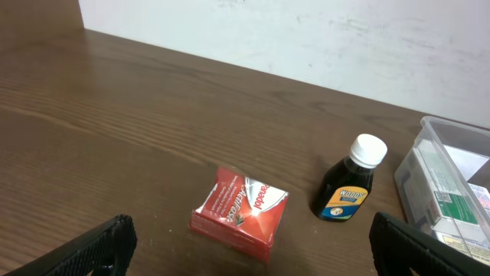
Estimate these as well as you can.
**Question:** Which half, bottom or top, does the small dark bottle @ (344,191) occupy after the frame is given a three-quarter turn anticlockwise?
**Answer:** Bottom

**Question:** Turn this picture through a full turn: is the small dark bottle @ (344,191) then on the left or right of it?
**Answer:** Right

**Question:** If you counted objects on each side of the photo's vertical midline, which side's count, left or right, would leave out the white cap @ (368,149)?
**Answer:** Left

